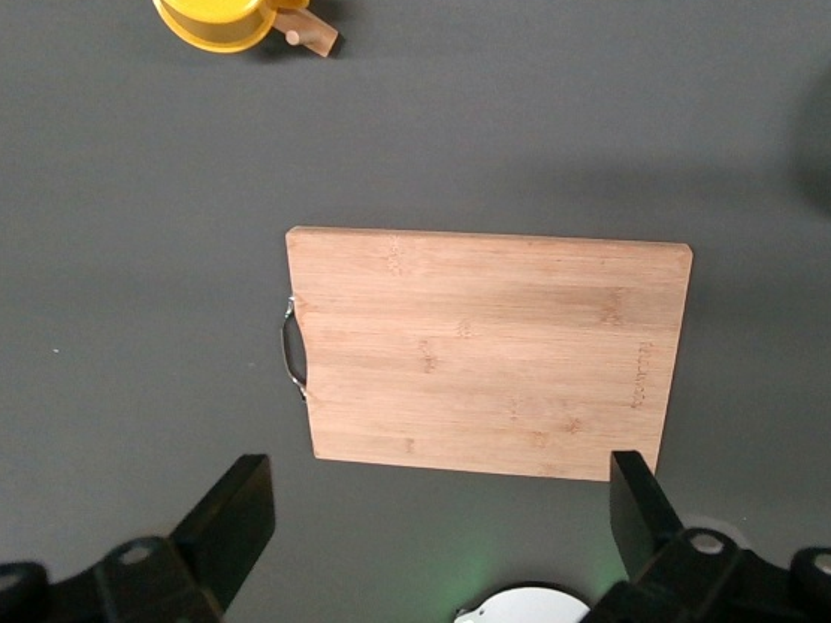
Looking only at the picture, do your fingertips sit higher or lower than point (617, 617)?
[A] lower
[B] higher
B

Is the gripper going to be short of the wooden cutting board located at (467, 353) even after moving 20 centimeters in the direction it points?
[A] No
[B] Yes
B

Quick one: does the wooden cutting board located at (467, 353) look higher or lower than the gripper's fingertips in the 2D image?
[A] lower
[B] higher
B

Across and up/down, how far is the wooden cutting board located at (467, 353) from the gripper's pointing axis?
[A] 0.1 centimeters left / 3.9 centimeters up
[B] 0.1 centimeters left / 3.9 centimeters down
B

